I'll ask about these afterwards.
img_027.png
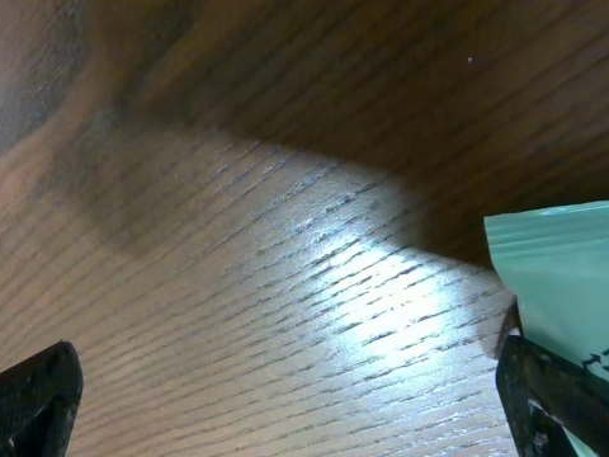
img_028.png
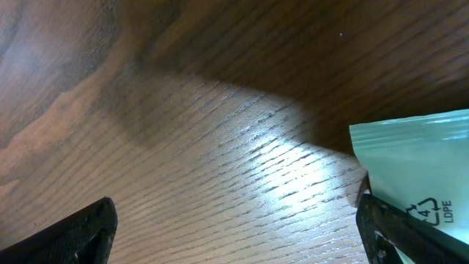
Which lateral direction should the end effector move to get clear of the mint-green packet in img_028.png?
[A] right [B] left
[B]
